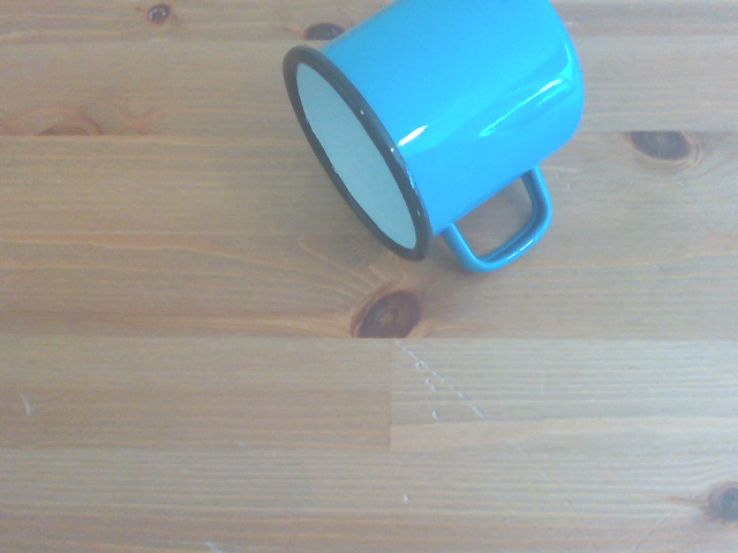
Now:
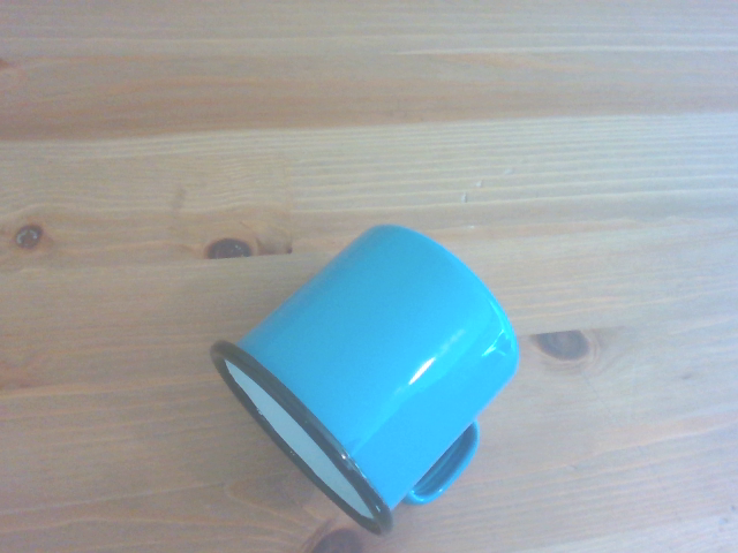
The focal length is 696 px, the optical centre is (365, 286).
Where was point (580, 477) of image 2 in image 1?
[665, 277]
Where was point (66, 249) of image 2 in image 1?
[187, 25]
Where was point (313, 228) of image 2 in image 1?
hidden
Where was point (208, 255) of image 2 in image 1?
[306, 36]
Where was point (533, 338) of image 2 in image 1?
[626, 135]
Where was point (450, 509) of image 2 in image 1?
[515, 289]
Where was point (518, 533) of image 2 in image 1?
[586, 322]
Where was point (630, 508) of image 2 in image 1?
[721, 316]
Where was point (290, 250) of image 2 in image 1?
hidden
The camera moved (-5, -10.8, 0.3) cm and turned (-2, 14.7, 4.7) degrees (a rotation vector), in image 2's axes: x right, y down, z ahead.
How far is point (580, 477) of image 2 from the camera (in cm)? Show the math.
In image 1: (665, 277)
Lens distortion: small
Without the rotation = (665, 277) rotated by (2, -14.7, -4.7) degrees = (468, 238)
Disparity in y = 238 - 477 = -239 px
Pixels from centre = 238 - 286 = -48 px
Depth = (focal length * move down - pixels from centre * move ahead) / disparity = (696 * (-10.8) - (-48) * 0.3) / (-239) = (-7516.8 - (-14.4)) / (-239) = -7502.4 / (-239) = 31.4 cm
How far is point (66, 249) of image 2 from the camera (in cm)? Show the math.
In image 1: (187, 25)
Lens distortion: small
Without the rotation = (187, 25) rotated by (2, -14.7, -4.7) degrees = (-52, -9)
Disparity in y = -9 - 249 = -258 px
Pixels from centre = -9 - 286 = -295 px
Depth = (focal length * move down - pixels from centre * move ahead) / disparity = (696 * (-10.8) - (-295) * 0.3) / (-258) = (-7516.8 - (-88.5)) / (-258) = -7428.3 / (-258) = 28.8 cm
